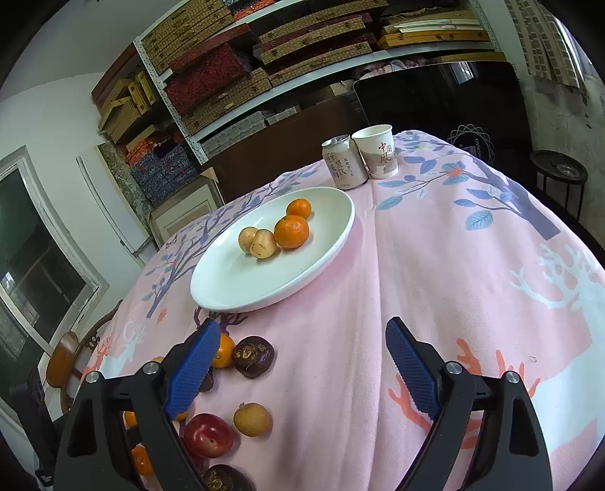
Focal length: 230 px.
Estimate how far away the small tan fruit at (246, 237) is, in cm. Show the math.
Actual span: about 3.6 cm
Opposite edges: (242, 249), (250, 226)
Span in pixels = sqrt((250 - 242)^2 + (249 - 226)^2) = 24 px
Distance = focal length * actual span / span in pixels = 230 * 3.6 / 24 = 34.5 cm
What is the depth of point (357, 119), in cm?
96.7
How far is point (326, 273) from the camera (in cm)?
25.8
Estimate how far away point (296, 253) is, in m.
0.304
